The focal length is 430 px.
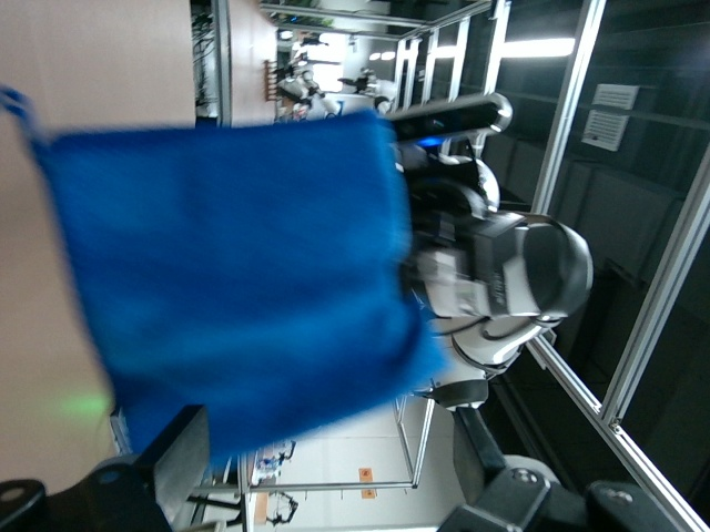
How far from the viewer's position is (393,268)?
185mm

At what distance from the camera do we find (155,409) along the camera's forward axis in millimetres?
161

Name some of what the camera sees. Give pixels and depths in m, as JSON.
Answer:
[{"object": "towel", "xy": [233, 277], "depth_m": 0.160}]

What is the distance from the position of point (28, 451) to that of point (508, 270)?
0.62 metres

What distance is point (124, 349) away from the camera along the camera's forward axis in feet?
0.50

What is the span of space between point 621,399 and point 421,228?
3.632 feet

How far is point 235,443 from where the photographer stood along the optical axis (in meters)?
0.17

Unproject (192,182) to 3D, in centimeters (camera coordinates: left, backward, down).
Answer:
(5.9, -15.2, -3.1)

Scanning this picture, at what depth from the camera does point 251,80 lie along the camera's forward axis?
2230 millimetres

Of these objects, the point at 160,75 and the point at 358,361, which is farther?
the point at 160,75

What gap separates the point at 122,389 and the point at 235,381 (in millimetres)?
40

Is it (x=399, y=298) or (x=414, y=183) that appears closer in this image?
(x=399, y=298)

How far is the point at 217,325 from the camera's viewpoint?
6.35 inches

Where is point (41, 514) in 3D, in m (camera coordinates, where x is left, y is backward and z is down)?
(0.073, -0.098, 0.056)

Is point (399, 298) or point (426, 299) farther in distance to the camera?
point (426, 299)

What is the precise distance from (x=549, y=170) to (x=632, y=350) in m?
0.58

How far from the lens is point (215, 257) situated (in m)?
0.16

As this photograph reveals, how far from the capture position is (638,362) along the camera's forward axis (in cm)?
105.8
